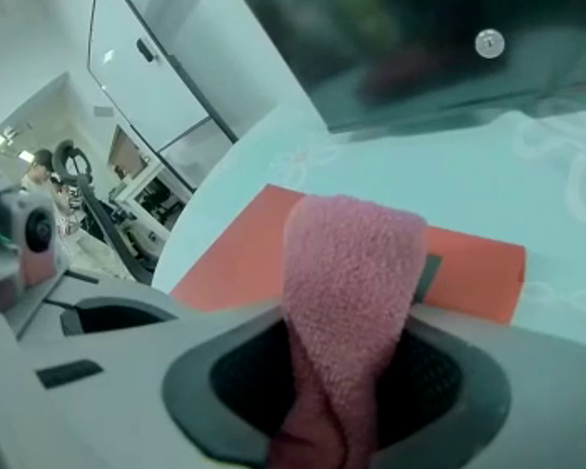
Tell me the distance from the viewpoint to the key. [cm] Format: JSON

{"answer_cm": null}

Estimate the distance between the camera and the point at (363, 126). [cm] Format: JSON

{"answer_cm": 24.8}

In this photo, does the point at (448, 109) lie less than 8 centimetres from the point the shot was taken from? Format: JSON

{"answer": false}

